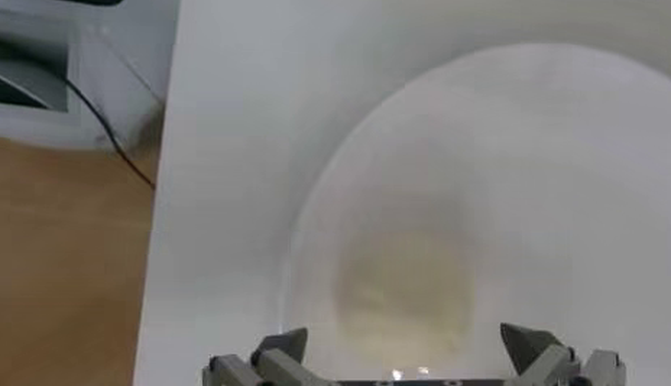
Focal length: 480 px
In this picture, how far from the camera is the baozi seen at (404,292)? Use cm. A rough figure will do.
28 cm

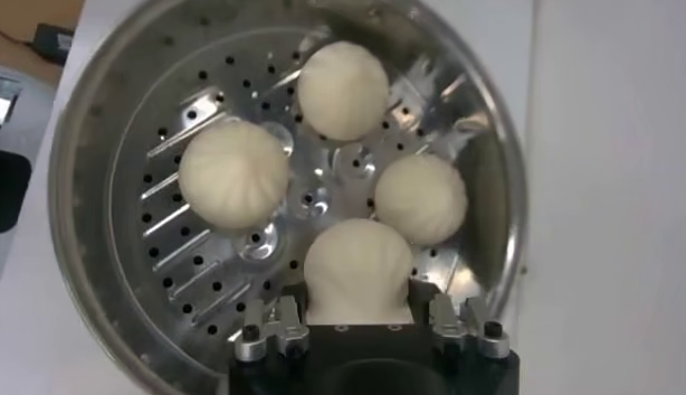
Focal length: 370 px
In this picture, how far from the camera is the steamer seen at (95,128)? Use cm. A rough figure will do.
22 cm

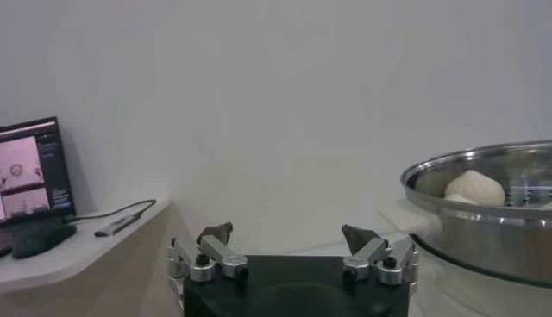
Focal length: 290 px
In this picture, how far from the camera is the steamer seen at (483,233)? Use cm. A rough figure will do.
27 cm

